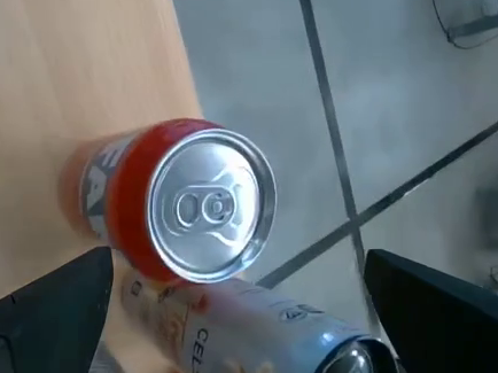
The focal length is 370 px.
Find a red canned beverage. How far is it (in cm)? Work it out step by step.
Location: (166, 187)
Edge pixels: (168, 121), (168, 281)
Size in pixels = 281 − 121 = 160 px
Physical size ≈ 5.6 cm
Distance = focal length × physical size / size in pixels = 370 × 5.6 / 160 = 12.9 cm
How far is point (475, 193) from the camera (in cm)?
274.1
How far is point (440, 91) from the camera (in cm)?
236.2
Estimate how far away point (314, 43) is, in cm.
171.5
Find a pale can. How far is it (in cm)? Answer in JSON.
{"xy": [261, 349], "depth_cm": 13.3}
